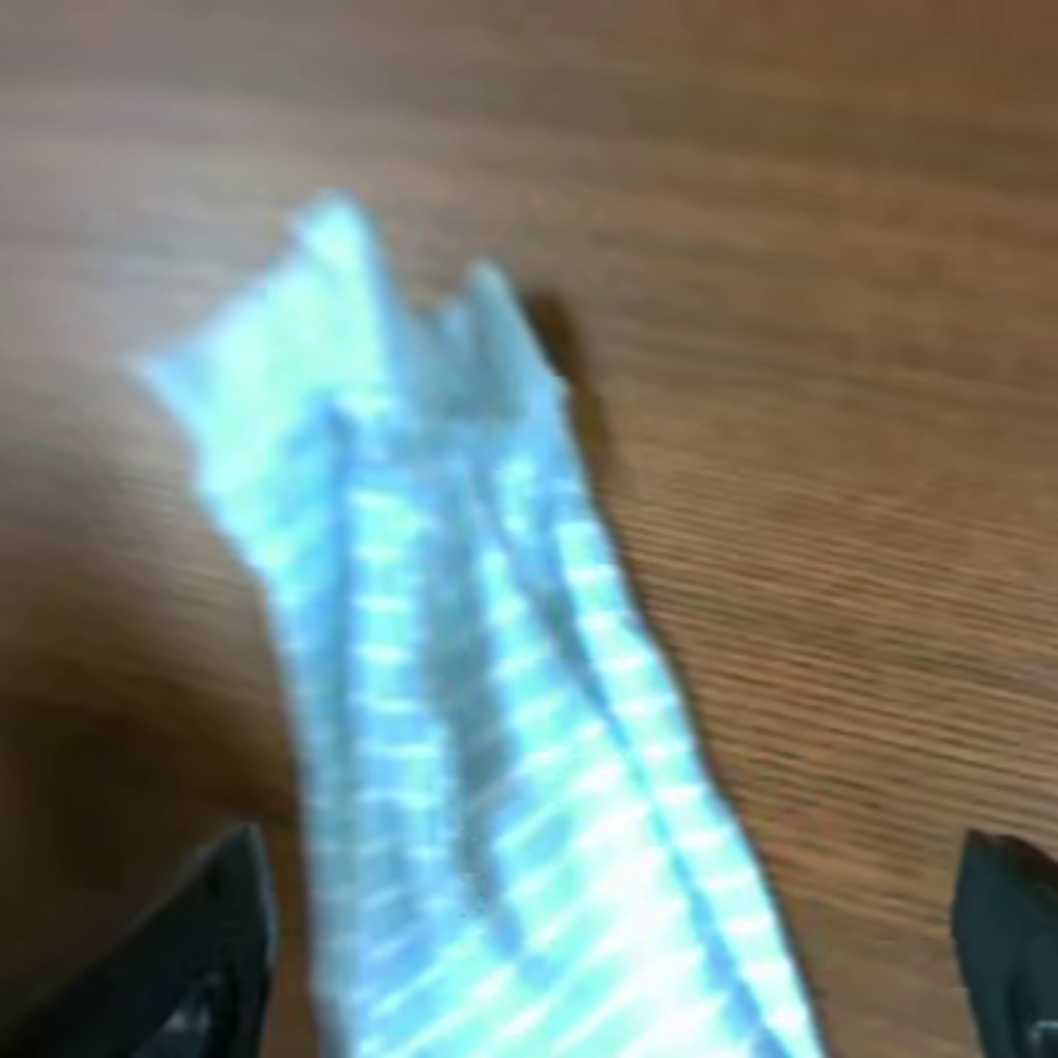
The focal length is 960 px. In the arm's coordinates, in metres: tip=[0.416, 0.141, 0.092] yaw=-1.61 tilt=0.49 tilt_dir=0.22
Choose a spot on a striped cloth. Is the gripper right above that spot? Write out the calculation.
Striped cloth: at (542, 909)
Spot straight below the gripper: (708, 715)
Error right in the image ≈ -0.035 m
Error up in the image ≈ -0.042 m
Image right, in the arm's axes = (cos(yaw), sin(yaw)) = (cos(-1.61), sin(-1.61)) = (-0.039, -0.999)
Image up, in the arm's axes = (-sin(yaw), cos(yaw)) = (0.999, -0.039)
Move = error right × image right + error up × image up = -0.035 × (-0.039, -0.999) + (-0.042) × (0.999, -0.039) = (-0.041, 0.037) m
Target = tip + move = (0.416, 0.141) + (-0.041, 0.037) = (0.375, 0.178) m
Length of the move = √((-0.041)² + 0.037²) = 0.055 m
Lined up (within 0.02 m)? 0.055 ≥ 0.02, so no
